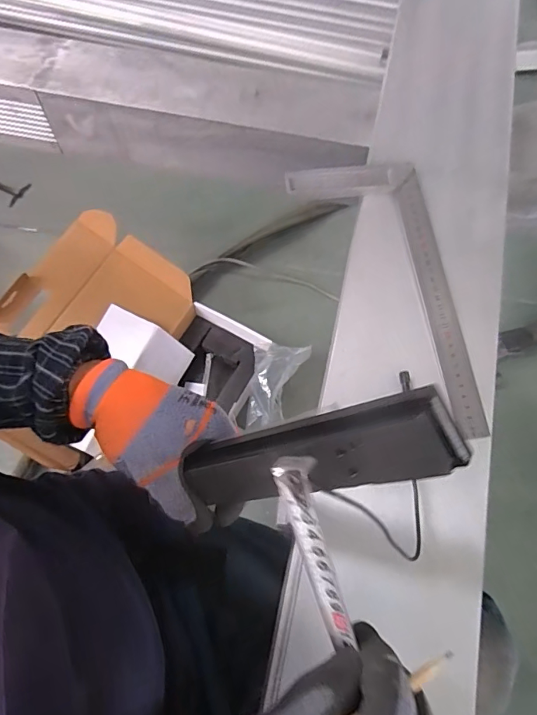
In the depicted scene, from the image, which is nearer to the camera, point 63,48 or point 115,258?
point 63,48

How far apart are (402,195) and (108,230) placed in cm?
67.9

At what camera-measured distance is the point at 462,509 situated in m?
0.378

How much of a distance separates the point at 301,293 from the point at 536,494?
2.213 feet

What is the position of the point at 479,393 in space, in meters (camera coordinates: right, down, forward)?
(0.187, 0.035, 0.408)

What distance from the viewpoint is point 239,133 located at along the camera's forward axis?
633 millimetres

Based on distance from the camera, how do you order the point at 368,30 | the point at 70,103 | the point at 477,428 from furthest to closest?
the point at 368,30
the point at 70,103
the point at 477,428

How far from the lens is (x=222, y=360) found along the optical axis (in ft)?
3.382

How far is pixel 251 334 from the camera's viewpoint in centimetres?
101.1

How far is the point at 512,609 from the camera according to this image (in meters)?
0.852

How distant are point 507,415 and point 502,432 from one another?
0.043m

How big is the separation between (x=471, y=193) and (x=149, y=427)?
1.401ft

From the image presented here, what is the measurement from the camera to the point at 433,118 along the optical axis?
58.8 cm

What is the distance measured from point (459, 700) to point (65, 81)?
789 millimetres

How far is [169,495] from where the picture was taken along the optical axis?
322 millimetres

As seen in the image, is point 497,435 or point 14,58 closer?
point 14,58

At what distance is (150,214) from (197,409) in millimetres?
991

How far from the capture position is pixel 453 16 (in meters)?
0.647

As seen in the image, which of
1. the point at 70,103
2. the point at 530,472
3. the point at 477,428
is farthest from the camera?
the point at 530,472

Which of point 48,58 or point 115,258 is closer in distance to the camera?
point 48,58

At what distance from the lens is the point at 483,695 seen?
38.2cm

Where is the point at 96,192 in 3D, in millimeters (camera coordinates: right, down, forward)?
(-423, -393, 1203)

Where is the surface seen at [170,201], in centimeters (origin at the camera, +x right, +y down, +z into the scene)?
(-24.3, -37.4, 121.1)
